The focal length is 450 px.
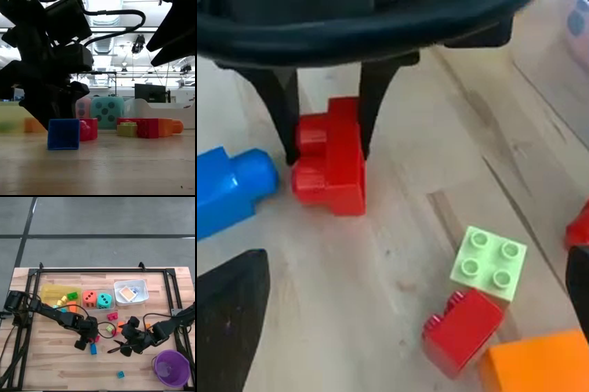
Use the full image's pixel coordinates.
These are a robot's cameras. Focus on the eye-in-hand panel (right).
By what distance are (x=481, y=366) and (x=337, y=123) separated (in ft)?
0.48

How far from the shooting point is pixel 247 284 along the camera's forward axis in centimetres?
9.1

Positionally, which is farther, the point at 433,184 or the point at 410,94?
the point at 410,94

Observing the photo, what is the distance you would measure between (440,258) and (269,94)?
0.417 ft

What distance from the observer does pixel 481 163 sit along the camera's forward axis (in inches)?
10.94

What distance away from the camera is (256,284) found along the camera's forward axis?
9.7cm

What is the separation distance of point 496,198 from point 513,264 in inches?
2.09

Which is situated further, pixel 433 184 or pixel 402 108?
pixel 402 108

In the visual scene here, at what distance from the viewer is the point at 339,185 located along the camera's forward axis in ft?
0.76

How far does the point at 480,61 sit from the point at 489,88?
0.092ft

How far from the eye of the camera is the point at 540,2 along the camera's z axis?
26.5cm

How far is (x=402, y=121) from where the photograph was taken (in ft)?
0.96

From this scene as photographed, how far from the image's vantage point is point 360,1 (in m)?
0.15

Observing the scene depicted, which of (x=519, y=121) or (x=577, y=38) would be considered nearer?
(x=577, y=38)

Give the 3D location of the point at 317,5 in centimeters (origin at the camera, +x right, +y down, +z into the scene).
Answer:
(-2.5, -6.4, 15.0)

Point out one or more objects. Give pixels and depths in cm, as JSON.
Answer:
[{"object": "red block", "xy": [334, 177], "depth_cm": 23.5}, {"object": "light green block", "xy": [492, 259], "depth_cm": 22.3}, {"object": "orange block", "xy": [553, 378], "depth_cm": 18.4}]

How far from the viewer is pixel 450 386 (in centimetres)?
21.1

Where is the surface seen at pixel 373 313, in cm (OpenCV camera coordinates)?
(-1.0, 6.0, 22.9)
